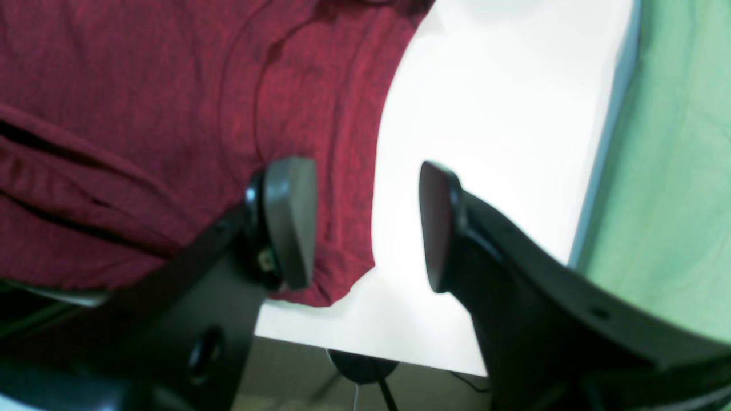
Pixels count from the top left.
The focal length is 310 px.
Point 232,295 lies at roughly 7.6 cm from the camera.
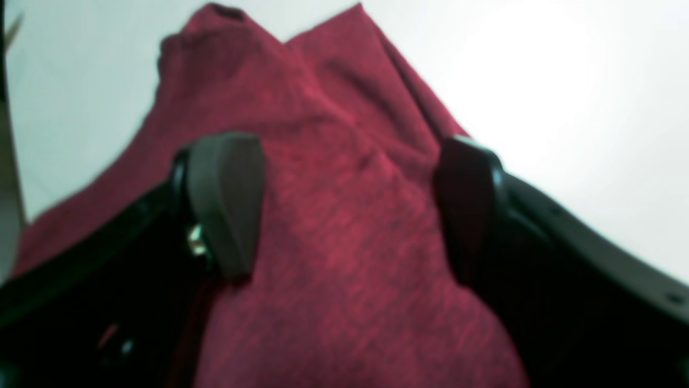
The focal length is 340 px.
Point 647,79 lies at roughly 11.0 cm from the camera.
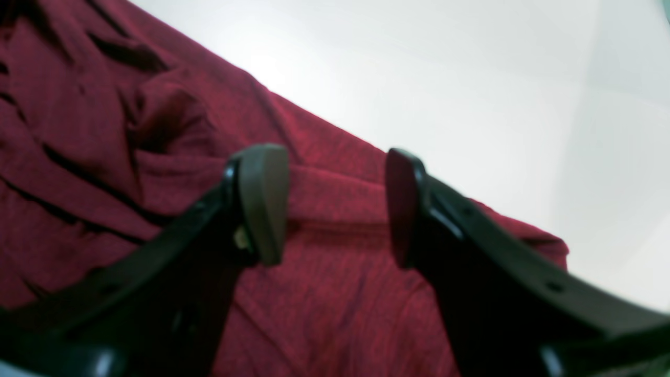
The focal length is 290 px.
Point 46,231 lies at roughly 15.9 cm from the camera.
